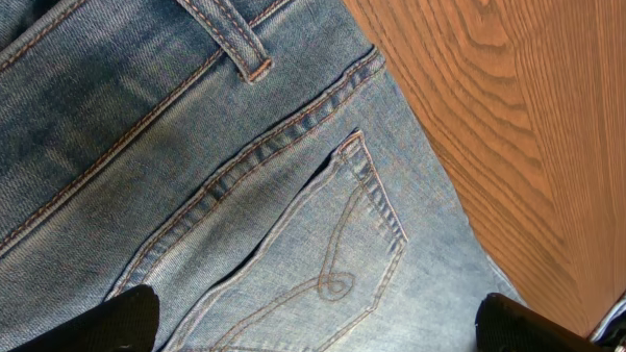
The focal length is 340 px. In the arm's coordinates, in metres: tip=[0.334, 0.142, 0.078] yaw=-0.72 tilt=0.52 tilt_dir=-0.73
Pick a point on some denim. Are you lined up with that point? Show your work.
Denim: pixel (218, 174)
Spot straight below the gripper: (229, 186)
Error right in the picture: about -0.004 m
Error up in the picture: about 0.007 m
Picture right, in the arm's axes = (cos(yaw), sin(yaw)) = (cos(-0.72), sin(-0.72)) = (0.752, -0.659)
Picture up, in the arm's axes = (-sin(yaw), cos(yaw)) = (0.659, 0.752)
Move = error right * picture right + error up * picture up = -0.004 * (0.752, -0.659) + 0.007 * (0.659, 0.752) = (0.002, 0.008) m
Target = tip + move = (0.334, 0.142) + (0.002, 0.008) = (0.336, 0.150) m
Length of the move = sqrt(0.002^2 + 0.008^2) = 0.008 m
Lined up (within 0.02 m)? 0.008 < 0.02, so yes
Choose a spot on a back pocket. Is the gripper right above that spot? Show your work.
Back pocket: pixel (305, 290)
Spot straight below the gripper: (229, 186)
Error right in the picture: about 0.041 m
Error up in the picture: about -0.084 m
Picture right, in the arm's axes = (cos(yaw), sin(yaw)) = (cos(-0.72), sin(-0.72)) = (0.752, -0.659)
Picture up, in the arm's axes = (-sin(yaw), cos(yaw)) = (0.659, 0.752)
Move = error right * picture right + error up * picture up = 0.041 * (0.752, -0.659) + (-0.084) * (0.659, 0.752) = (-0.025, -0.090) m
Target = tip + move = (0.334, 0.142) + (-0.025, -0.090) = (0.309, 0.052) m
Length of the move = sqrt((-0.025)^2 + (-0.090)^2) = 0.093 m
Lined up (within 0.02 m)? 0.093 >= 0.02, so no
